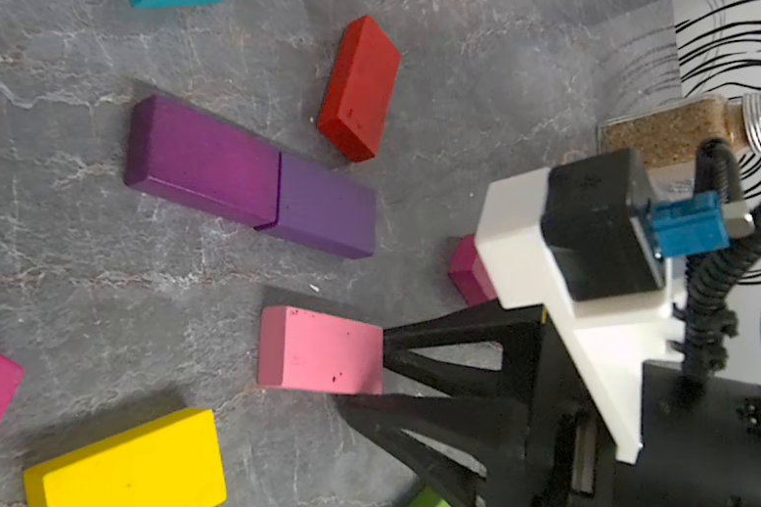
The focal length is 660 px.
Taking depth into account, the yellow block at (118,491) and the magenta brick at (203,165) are 0.104 m apart.
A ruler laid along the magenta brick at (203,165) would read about 0.060 m.
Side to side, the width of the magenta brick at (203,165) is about 0.032 m.
